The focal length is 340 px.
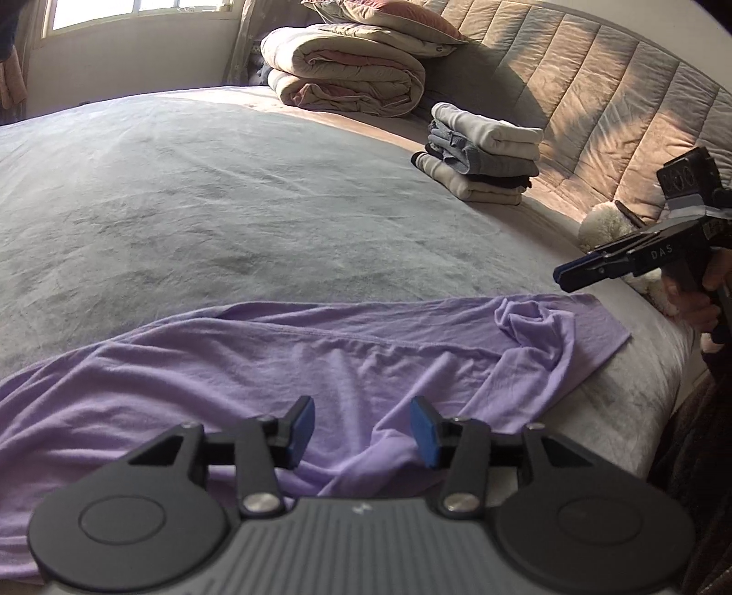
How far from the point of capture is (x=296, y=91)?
0.906m

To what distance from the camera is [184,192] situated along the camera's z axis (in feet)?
1.234

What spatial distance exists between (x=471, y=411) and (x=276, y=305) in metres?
0.167

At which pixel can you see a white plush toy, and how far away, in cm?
(609,224), 56.2 cm

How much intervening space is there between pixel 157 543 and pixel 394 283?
299 mm

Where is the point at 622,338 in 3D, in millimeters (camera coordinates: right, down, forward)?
(354, 21, 363)

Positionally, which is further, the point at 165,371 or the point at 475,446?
the point at 165,371

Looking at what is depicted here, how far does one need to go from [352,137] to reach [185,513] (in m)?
0.807

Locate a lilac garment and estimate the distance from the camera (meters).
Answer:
(284, 366), 0.223 meters

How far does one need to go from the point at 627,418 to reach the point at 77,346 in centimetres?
49.5

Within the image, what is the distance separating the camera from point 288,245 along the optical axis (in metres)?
0.338

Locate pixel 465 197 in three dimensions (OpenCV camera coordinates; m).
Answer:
(0.188, -0.224, 0.567)

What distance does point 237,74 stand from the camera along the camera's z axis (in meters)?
1.692

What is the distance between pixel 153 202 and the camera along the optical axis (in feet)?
1.139

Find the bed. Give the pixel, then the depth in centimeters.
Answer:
[229, 192], 39.8 centimeters

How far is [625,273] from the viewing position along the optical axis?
0.205 metres

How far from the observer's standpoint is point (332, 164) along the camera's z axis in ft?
1.793

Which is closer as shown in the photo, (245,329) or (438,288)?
(245,329)

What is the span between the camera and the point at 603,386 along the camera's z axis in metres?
0.289

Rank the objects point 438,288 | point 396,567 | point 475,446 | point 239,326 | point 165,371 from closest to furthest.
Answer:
point 396,567 → point 475,446 → point 165,371 → point 239,326 → point 438,288
